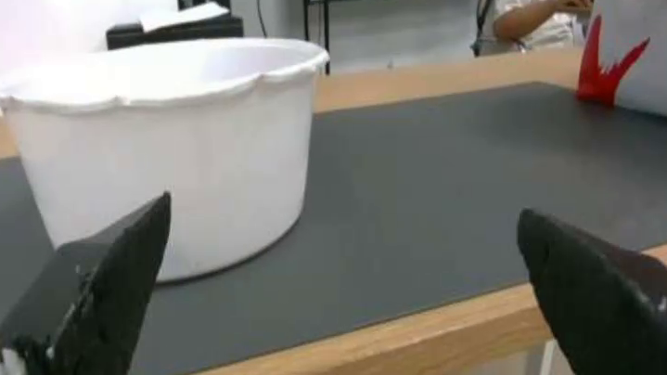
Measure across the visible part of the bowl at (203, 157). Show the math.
Physical size ≈ 19.0 cm
Endpoints: (28, 180), (309, 144)
Size in pixels = √((309 − 28)² + (180 − 144)²) = 283 px
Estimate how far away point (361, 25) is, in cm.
314.8
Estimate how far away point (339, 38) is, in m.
3.12
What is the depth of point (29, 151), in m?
0.28
